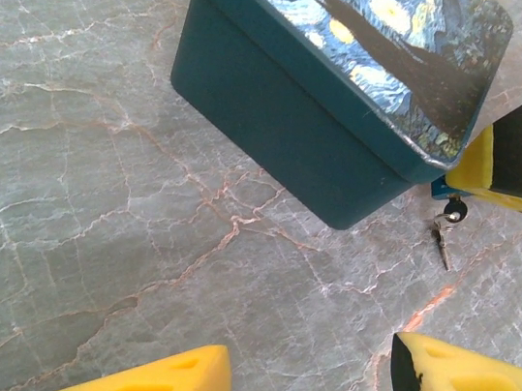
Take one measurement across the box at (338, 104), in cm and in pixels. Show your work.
True span: about 13.7 cm
Edges: (192, 104), (480, 104)
Span in pixels = 480 - 192 = 288 px
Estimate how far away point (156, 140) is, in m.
0.175
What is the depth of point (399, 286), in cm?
20.7
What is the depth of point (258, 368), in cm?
15.5
